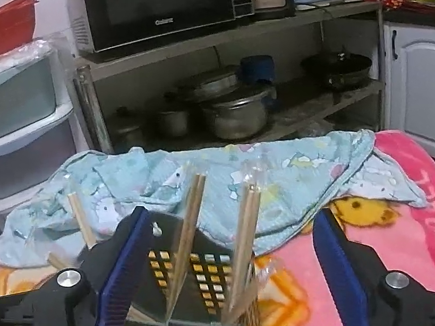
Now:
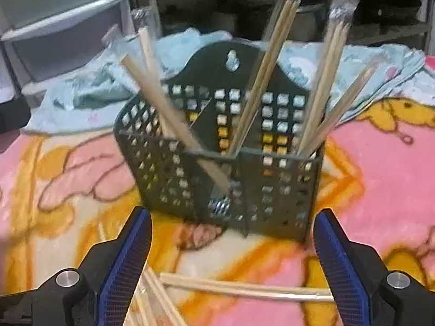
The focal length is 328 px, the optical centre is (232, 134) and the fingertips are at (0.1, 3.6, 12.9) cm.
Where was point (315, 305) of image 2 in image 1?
out of view
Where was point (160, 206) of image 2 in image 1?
out of view
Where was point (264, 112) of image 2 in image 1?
[195, 269]
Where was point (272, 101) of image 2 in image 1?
[200, 260]
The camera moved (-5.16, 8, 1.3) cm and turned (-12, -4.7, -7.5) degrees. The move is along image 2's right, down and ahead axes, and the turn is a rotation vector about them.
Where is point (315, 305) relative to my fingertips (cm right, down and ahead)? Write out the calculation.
Same point in image 1: out of view, so can't triangulate
Depth by eye ≈ 23.6 cm
Right of the camera ≈ 6.8 cm
Down from the camera ≈ 14.0 cm
Offset = (right, down, depth) − fingertips = (6.8, 14.0, 23.6) − (0.1, 3.6, 12.9) = (6.7, 10.4, 10.7) cm
Between the fingers? no
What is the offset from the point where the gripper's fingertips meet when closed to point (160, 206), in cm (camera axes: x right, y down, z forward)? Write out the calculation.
Same point in image 1: out of view, so can't triangulate
Depth by eye ≈ 32.6 cm
Right of the camera ≈ -7.4 cm
Down from the camera ≈ 7.5 cm
Offset = (right, down, depth) − fingertips = (-7.4, 7.5, 32.6) − (0.1, 3.6, 12.9) = (-7.5, 3.9, 19.7) cm
Between the fingers? no
